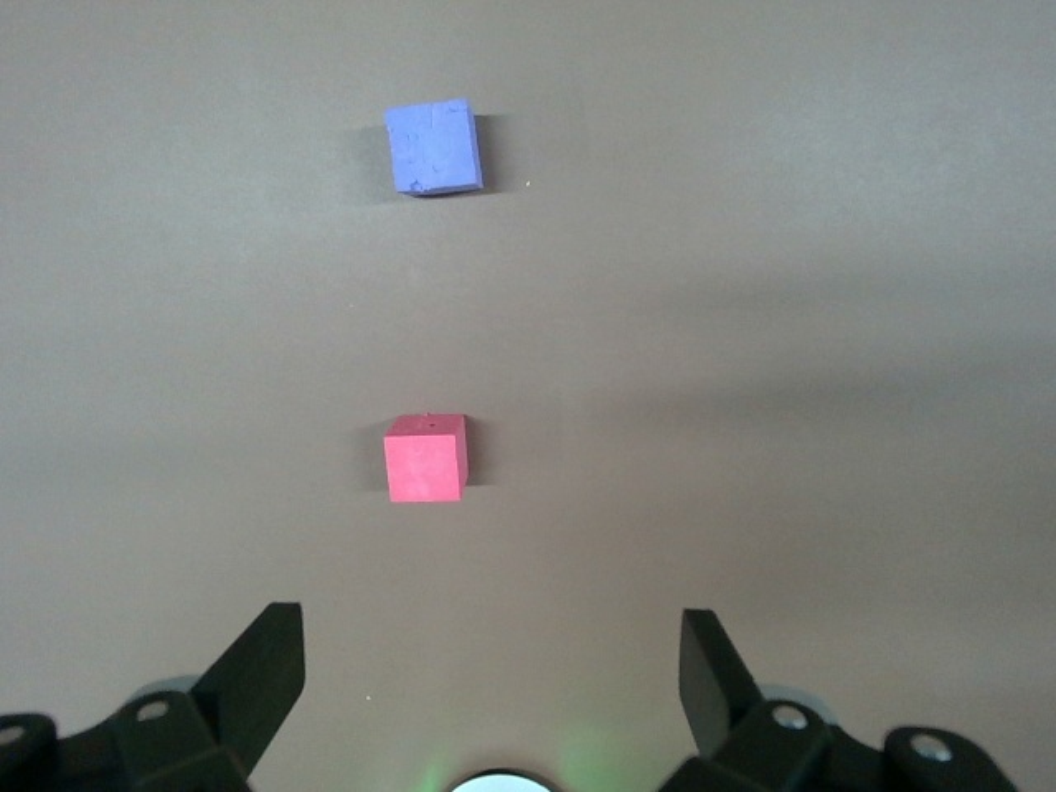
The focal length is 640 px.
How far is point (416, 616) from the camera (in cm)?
63.7
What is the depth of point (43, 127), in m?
0.520
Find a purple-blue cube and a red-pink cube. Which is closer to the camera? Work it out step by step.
Purple-blue cube: at (431, 136), depth ≈ 46.6 cm
Red-pink cube: at (426, 462), depth ≈ 53.4 cm
Compare the depths: 46.6 < 53.4
Answer: purple-blue cube
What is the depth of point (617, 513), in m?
0.605
